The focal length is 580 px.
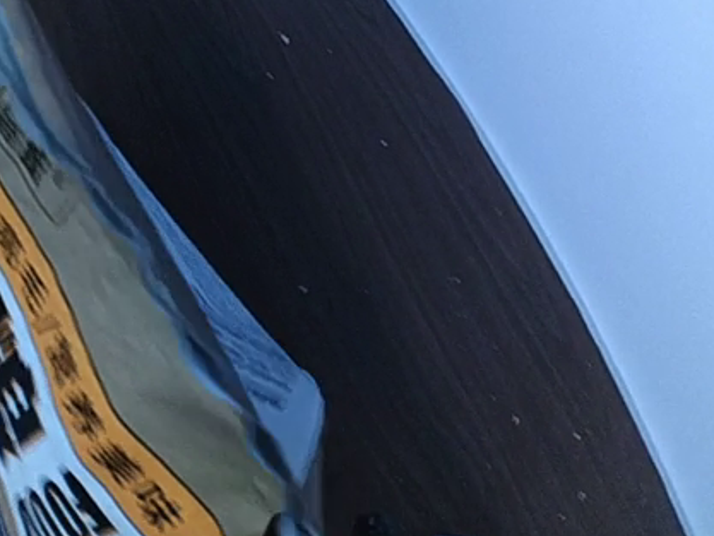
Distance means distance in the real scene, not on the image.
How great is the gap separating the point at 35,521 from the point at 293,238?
0.33 metres

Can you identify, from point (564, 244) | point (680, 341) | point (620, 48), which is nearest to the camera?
point (620, 48)

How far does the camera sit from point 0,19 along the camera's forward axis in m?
0.09

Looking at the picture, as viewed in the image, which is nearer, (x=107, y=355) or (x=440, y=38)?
(x=107, y=355)

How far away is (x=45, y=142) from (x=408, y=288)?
0.41m

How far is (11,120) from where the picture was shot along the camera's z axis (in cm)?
9.8

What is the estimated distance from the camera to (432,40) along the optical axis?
64.5cm

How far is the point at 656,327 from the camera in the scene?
56.5 centimetres

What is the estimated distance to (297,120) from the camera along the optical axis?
49.5cm

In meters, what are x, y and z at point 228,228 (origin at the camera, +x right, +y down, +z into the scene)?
(-0.095, -0.029, 0.421)

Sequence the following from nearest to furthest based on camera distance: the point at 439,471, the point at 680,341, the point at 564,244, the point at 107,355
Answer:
the point at 107,355 → the point at 439,471 → the point at 680,341 → the point at 564,244

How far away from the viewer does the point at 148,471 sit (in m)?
0.11

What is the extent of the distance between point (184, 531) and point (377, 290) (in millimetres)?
369

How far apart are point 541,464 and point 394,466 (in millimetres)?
165

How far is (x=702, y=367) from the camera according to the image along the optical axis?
538mm

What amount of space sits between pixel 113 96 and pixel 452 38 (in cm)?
39.3

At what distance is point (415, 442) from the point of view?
17.29 inches

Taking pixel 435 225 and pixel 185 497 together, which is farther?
pixel 435 225

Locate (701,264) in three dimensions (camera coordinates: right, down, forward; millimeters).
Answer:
(342, 2, 510)

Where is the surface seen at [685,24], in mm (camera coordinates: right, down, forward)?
(305, -215, 442)

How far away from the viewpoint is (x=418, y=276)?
501mm

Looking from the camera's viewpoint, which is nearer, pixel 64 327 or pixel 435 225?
pixel 64 327

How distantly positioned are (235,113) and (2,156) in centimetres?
37.5
